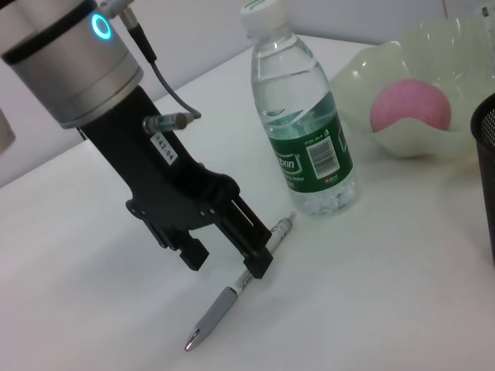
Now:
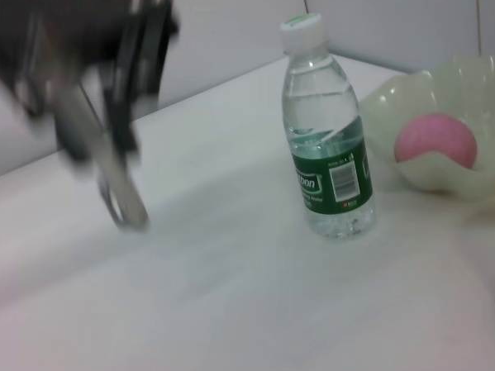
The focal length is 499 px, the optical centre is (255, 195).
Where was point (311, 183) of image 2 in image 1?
[291, 163]
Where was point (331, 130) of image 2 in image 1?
[304, 109]
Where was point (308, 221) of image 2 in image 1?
[294, 202]
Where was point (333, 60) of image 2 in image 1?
[297, 39]
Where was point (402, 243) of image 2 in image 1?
[386, 211]
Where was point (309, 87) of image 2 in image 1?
[276, 69]
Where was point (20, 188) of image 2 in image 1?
[8, 205]
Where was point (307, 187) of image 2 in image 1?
[287, 168]
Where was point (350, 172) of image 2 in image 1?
[327, 147]
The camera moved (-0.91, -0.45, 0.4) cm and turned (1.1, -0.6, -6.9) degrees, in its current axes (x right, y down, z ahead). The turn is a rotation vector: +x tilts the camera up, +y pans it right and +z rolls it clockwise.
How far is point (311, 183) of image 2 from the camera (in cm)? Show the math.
Same point in image 1: (291, 163)
Lens distortion: small
Corrected for the turn = (291, 163) rotated by (-1.1, 0.6, 6.9) degrees = (299, 177)
Shift in x = 299 − 311 = -12 px
Pixels from centre = 299 − 255 = 44 px
Depth = (focal length × move right − pixels from centre × move ahead) ÷ shift = (499 × (-0.91) − 44 × 0.4) ÷ (-12) = (-454.09 − 17.6) ÷ (-12) = -471.69 ÷ (-12) = 39.3 cm
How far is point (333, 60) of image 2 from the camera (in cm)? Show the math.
Same point in image 1: (297, 39)
Lens distortion: small
Corrected for the turn = (297, 39) rotated by (-1.1, 0.6, 6.9) degrees = (320, 56)
Shift in x = 320 − 333 = -13 px
Pixels from centre = 320 − 255 = 65 px
Depth = (focal length × move right − pixels from centre × move ahead) ÷ shift = (499 × (-0.91) − 65 × 0.4) ÷ (-13) = (-454.09 − 26) ÷ (-13) = -480.09 ÷ (-13) = 36.9 cm
